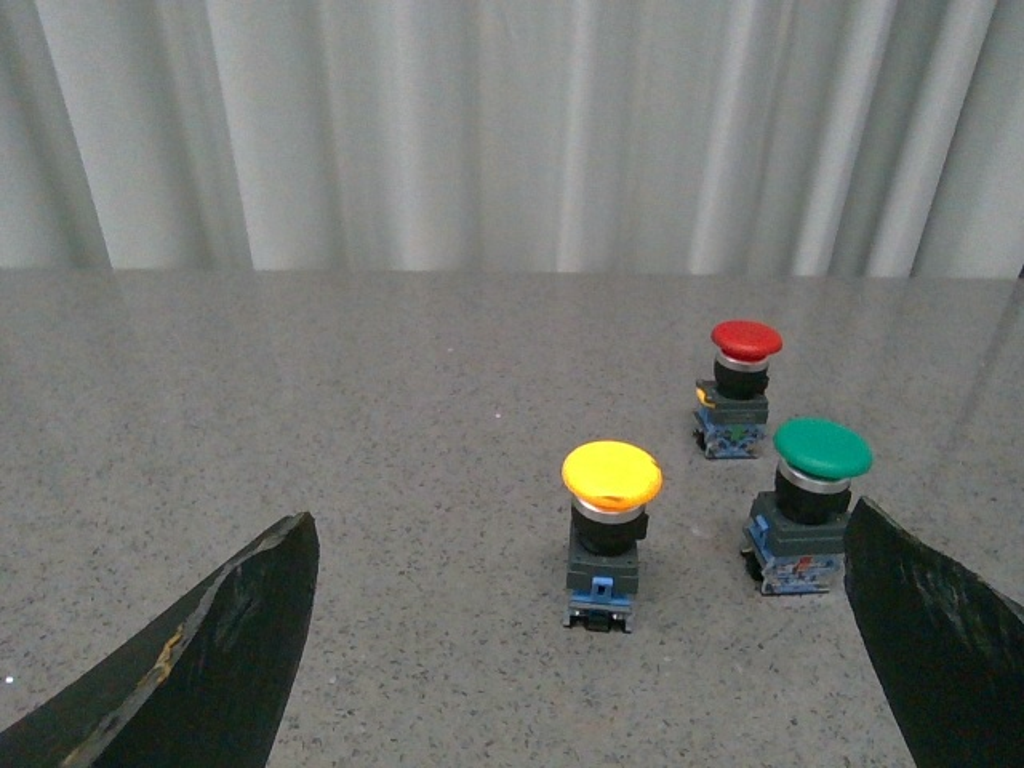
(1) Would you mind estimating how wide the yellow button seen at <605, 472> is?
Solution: Close to 37 millimeters.
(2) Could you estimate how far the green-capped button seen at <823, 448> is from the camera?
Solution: I'd estimate 260 millimeters.
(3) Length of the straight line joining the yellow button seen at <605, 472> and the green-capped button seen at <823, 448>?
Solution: Just about 92 millimeters.
